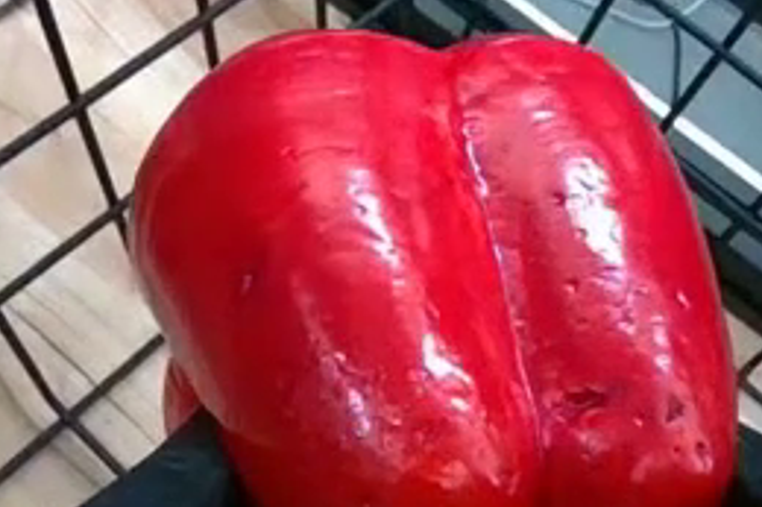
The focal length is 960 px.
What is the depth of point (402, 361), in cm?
8.5
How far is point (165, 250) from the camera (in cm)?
10.2
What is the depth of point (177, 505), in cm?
7.9
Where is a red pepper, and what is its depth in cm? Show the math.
Pixel: (423, 259)
Edge pixels: (217, 418), (716, 298)
Size in the image = √((716 − 217)² + (418 − 298)²) = 513 px
True size ≈ 5.0 cm
Depth = focal length × true size ÷ size in the image = 960 × 5.0 ÷ 513 = 9.4 cm
